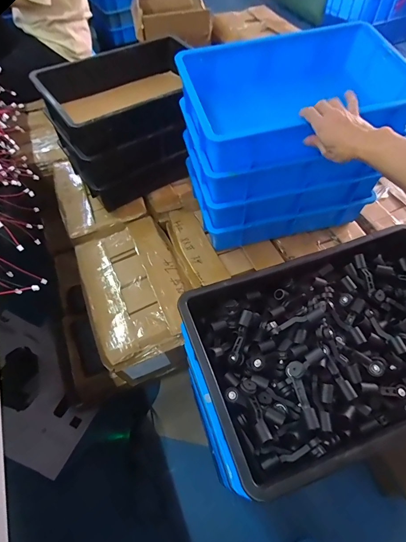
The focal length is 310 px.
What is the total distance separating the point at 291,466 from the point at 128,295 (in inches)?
19.67

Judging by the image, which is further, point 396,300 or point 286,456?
point 396,300

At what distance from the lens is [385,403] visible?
1.401 feet

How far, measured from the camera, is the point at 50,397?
1.125 m

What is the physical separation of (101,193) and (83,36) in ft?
3.157

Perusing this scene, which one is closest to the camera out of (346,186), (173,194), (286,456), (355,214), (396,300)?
(286,456)

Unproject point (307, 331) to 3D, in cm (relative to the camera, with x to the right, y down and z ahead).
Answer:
(15.0, 8.7, 44.9)

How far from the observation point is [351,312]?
0.471 m

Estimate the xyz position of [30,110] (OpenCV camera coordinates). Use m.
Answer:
(-0.673, -0.623, 1.240)

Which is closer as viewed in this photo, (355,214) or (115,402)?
(355,214)

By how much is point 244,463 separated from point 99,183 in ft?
2.337

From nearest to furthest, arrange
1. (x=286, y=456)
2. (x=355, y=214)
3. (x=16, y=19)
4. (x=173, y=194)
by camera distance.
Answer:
1. (x=286, y=456)
2. (x=355, y=214)
3. (x=173, y=194)
4. (x=16, y=19)

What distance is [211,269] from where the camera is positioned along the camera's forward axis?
0.762m

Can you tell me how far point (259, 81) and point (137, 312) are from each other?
1.922 feet

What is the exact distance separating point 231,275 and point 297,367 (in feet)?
1.249

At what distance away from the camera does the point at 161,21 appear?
1.060 meters

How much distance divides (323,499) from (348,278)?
2.611ft

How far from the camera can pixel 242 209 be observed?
0.684m

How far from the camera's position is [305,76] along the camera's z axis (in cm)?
73.1

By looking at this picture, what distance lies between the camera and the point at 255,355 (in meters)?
0.436

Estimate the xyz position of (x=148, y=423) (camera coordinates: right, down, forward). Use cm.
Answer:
(-18.2, 50.5, 101.4)

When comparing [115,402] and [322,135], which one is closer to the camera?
[322,135]

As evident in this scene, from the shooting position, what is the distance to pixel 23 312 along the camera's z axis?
126.3 centimetres
